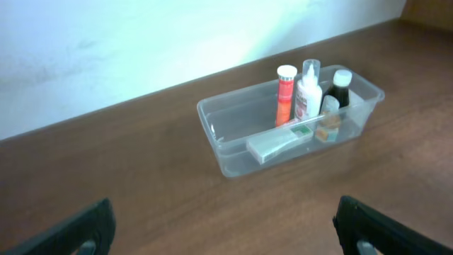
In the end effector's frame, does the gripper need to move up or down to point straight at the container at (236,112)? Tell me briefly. Move down.
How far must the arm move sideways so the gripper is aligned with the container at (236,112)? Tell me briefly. For the container at (236,112): 19 millimeters right.
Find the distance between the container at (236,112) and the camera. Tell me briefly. The camera is 483 millimeters from the container at (236,112).
